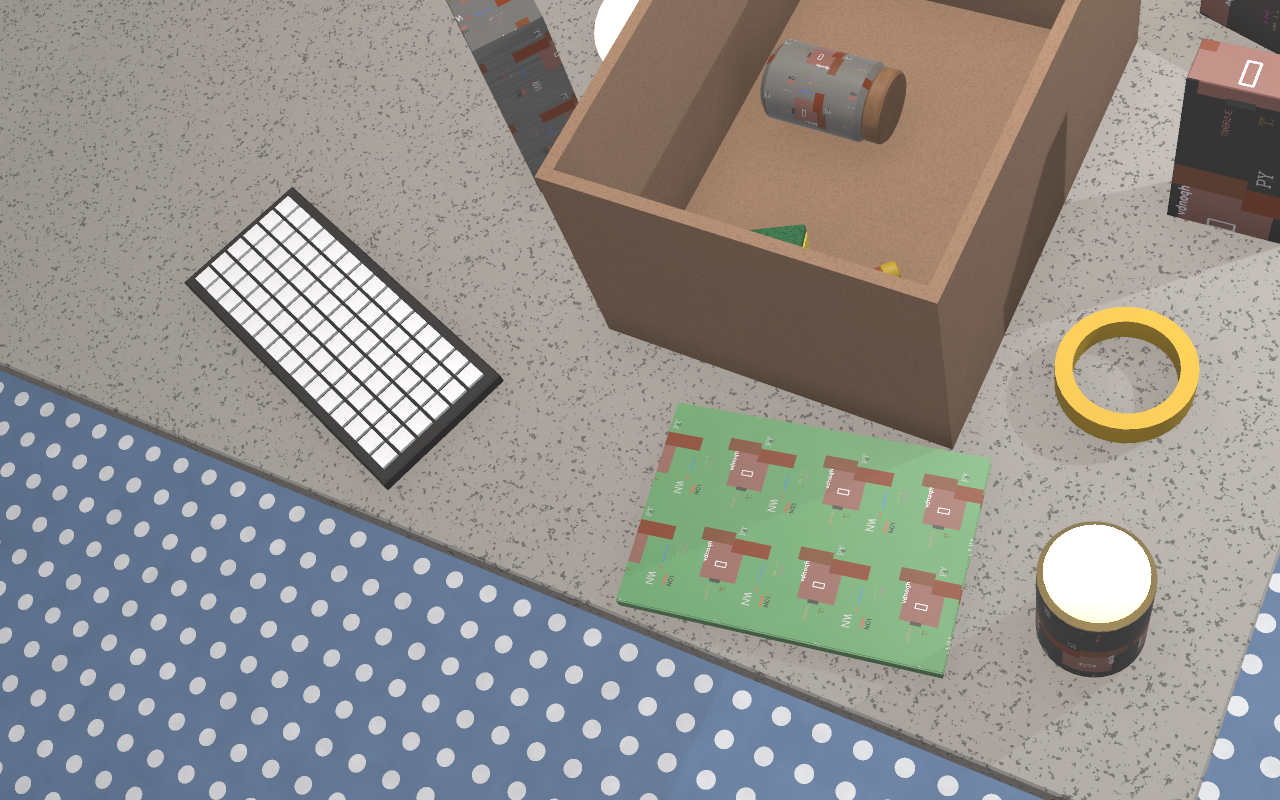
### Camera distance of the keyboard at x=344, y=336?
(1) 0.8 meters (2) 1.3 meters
(2)

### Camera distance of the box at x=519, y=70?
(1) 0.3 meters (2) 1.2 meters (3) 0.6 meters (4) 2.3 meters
(2)

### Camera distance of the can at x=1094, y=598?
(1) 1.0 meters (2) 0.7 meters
(1)

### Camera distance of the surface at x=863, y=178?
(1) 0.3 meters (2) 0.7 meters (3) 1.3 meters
(3)

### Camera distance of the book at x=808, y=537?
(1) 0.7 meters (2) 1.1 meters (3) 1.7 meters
(2)

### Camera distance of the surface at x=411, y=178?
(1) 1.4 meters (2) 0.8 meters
(1)

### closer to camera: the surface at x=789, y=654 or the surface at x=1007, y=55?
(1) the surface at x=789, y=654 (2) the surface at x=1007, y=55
(1)

